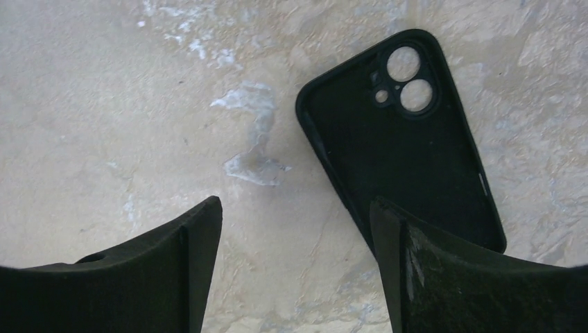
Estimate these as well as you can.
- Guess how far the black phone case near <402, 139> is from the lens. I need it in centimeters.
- roughly 16.2 centimetres
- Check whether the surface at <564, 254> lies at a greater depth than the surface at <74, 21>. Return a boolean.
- true
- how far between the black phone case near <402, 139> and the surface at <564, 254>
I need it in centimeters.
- roughly 15.0 centimetres
